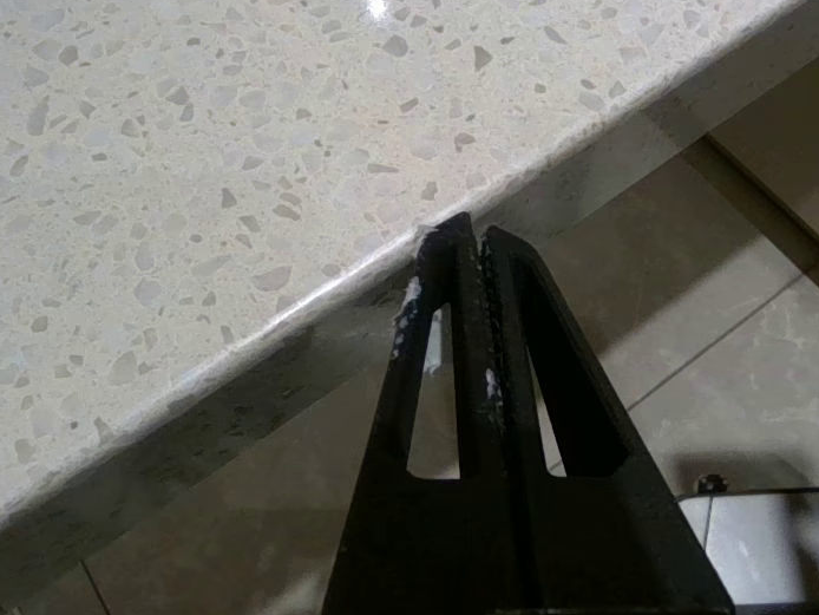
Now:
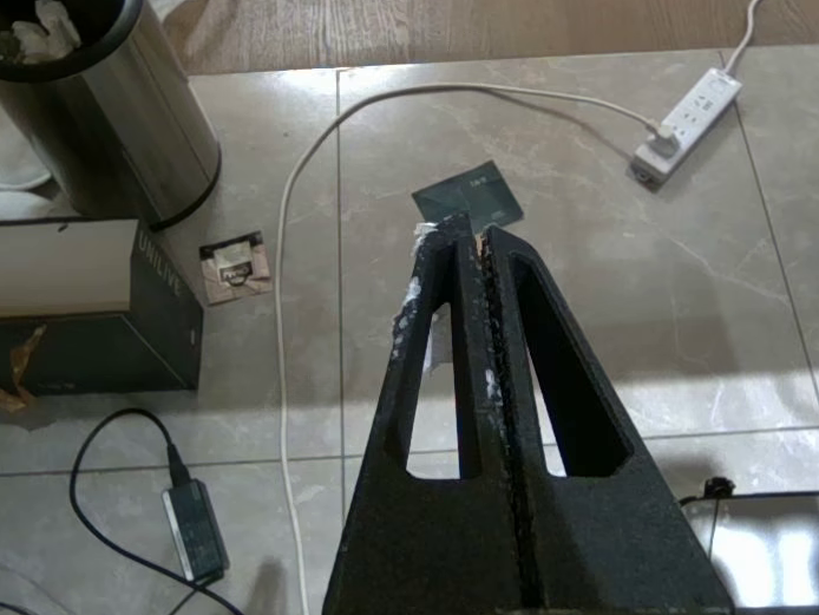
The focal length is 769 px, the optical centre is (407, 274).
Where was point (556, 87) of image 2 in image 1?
hidden
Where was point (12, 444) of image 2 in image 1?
out of view
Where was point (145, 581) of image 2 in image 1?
out of view
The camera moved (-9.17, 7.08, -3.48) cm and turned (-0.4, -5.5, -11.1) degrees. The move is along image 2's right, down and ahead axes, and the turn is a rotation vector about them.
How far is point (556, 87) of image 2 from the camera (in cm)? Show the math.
In image 1: hidden, so can't triangulate
Estimated depth ~ 121.6 cm
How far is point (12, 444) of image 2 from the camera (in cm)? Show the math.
In image 1: out of view, so can't triangulate
Estimated depth ~ 102.7 cm
